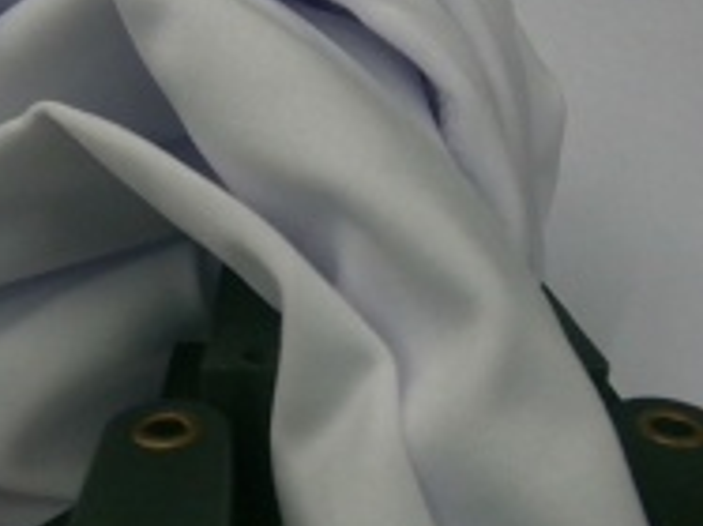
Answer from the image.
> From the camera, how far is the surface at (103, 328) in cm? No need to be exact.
roughly 10cm
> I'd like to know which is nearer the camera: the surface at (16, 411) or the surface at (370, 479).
the surface at (370, 479)
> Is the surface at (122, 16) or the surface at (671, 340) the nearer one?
the surface at (122, 16)
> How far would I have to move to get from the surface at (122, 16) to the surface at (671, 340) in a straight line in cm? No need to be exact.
roughly 11cm
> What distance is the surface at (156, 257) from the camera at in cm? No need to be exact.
roughly 10cm
